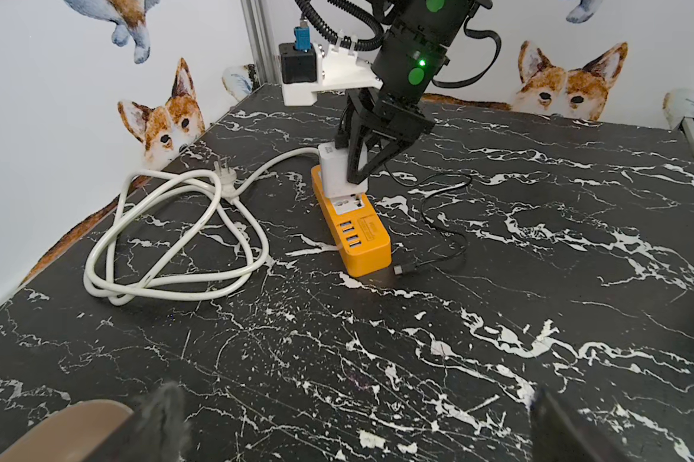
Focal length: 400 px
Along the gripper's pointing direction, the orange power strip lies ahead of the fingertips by 11.2 inches.
